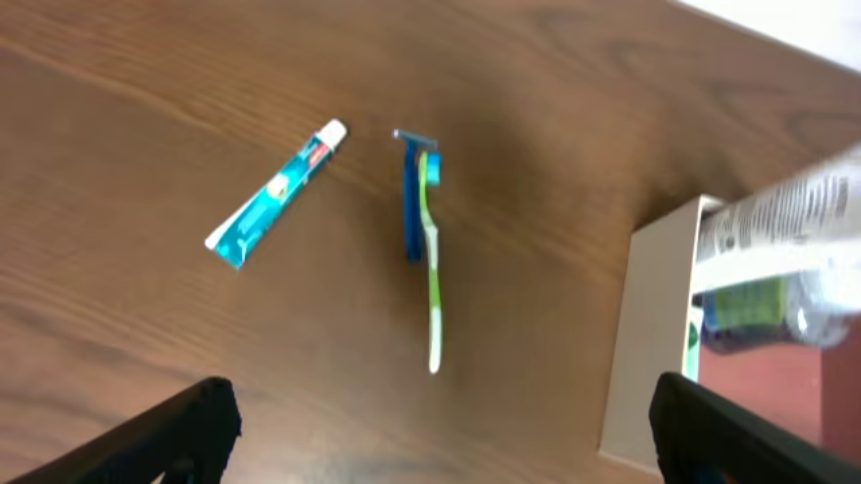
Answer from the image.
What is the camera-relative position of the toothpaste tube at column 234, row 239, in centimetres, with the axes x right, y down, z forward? (-15.7, -0.2, 34.3)
